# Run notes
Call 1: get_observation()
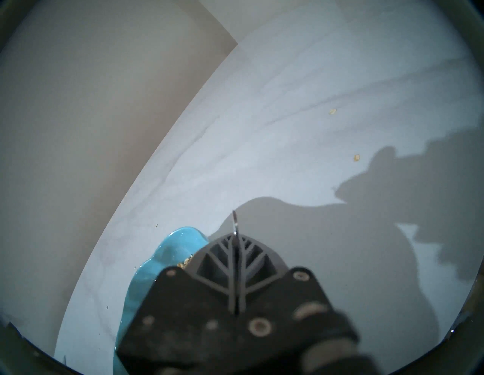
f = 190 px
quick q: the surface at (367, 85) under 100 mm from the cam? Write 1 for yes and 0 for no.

0

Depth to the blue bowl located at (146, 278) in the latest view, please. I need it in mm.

207 mm

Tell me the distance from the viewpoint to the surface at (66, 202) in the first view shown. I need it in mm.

706 mm

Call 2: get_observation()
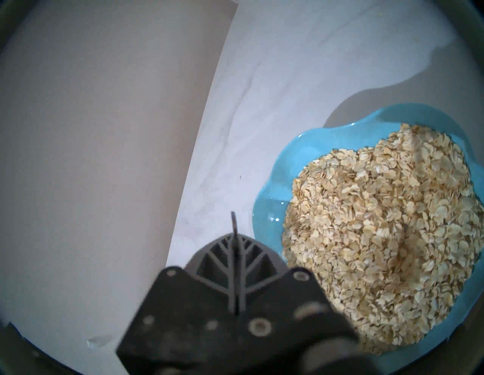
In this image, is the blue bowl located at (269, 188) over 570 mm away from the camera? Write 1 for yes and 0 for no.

0

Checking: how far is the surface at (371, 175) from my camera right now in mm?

151 mm

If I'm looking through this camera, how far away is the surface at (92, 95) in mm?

669 mm

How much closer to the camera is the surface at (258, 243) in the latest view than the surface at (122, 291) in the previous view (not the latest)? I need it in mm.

214 mm

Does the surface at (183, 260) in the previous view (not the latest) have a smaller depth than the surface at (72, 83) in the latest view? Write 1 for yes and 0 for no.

1

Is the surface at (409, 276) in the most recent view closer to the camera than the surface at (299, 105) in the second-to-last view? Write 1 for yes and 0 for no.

1

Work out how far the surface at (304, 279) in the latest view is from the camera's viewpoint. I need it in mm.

72 mm

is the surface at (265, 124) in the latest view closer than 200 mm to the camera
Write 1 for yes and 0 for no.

0

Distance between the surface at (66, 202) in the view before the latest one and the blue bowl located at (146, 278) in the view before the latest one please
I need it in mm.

828 mm

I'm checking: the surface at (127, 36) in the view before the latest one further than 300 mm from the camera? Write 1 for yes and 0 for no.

1

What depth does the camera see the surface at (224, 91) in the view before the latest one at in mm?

526 mm

